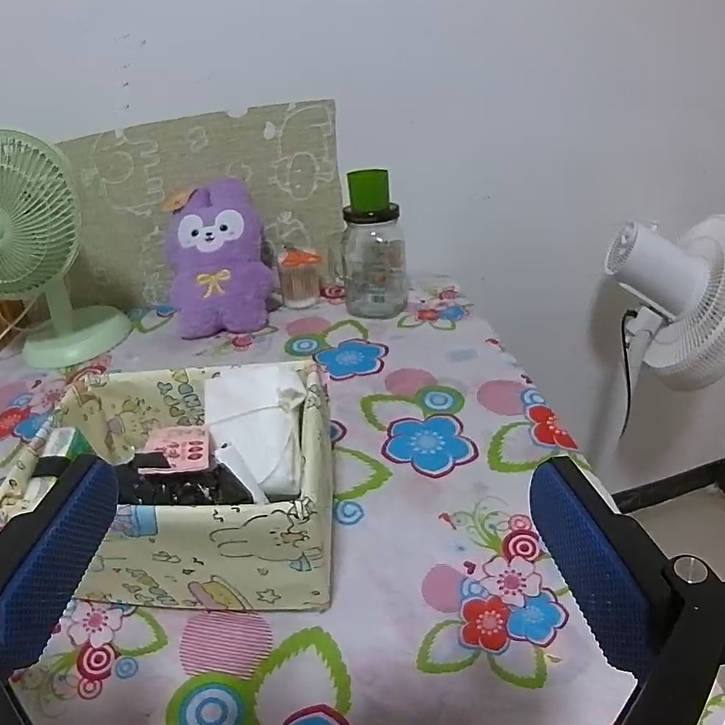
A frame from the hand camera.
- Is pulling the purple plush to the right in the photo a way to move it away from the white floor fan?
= no
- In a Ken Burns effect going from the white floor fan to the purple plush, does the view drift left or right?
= left
